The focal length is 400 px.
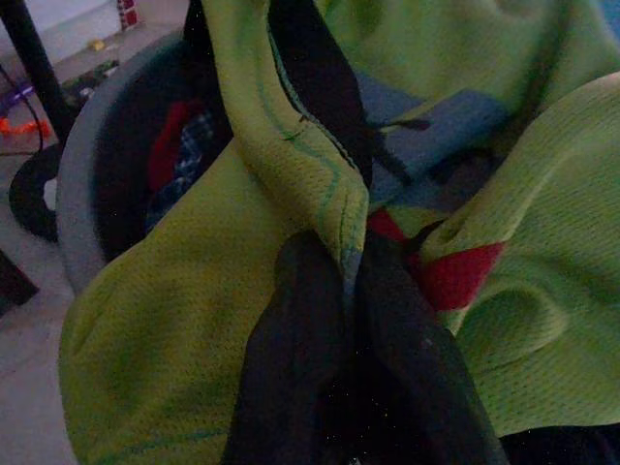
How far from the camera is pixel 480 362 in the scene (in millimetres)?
82

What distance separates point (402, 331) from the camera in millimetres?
62

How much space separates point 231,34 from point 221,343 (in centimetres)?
8.7

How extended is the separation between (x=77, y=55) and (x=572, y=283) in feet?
4.370

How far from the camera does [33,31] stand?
601 millimetres

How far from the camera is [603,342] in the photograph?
0.085 m

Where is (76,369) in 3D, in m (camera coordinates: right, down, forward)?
(-0.056, 0.033, 0.094)

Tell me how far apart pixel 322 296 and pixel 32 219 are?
0.925 m

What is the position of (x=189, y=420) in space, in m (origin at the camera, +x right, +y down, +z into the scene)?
(-0.026, 0.040, 0.084)

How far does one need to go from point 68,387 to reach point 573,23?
0.171 meters

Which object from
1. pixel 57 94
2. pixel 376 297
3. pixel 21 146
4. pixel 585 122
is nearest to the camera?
pixel 376 297

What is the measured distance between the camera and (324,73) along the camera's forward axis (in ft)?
0.403

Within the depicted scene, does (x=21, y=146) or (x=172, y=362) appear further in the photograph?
(x=21, y=146)

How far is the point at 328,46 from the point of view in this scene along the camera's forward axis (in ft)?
0.414

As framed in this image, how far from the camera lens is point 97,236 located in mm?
145

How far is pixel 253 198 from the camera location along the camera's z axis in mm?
105

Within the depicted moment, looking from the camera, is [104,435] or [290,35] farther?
[290,35]

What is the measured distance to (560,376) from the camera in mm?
81

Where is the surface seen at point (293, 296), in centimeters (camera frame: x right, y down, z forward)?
(-0.3, 1.1, 6.7)

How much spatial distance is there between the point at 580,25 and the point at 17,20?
2.391 feet

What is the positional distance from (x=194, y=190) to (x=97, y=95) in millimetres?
135

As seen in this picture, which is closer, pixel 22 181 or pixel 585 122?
pixel 585 122

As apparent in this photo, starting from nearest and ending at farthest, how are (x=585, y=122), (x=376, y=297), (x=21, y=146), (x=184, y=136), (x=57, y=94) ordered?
1. (x=376, y=297)
2. (x=585, y=122)
3. (x=184, y=136)
4. (x=57, y=94)
5. (x=21, y=146)
